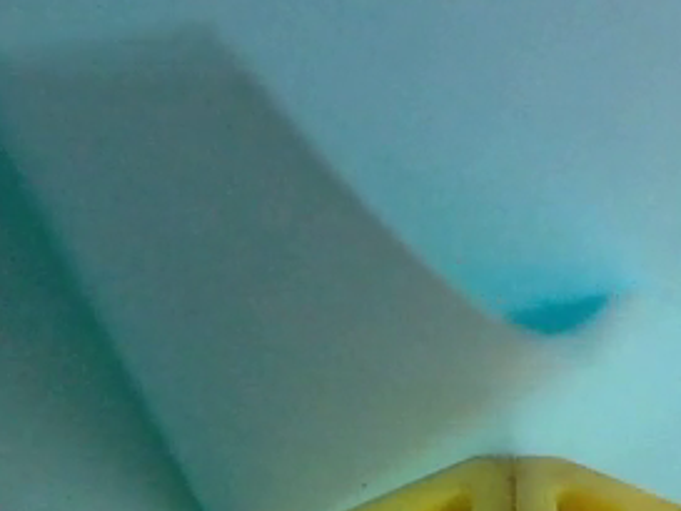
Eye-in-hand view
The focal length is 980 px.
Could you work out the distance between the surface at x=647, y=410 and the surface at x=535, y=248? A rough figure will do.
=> 3 cm
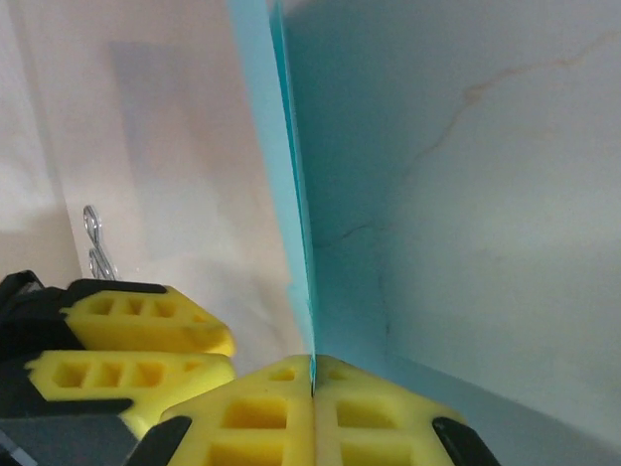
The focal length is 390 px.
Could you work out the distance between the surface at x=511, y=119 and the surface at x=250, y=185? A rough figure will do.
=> 12 cm
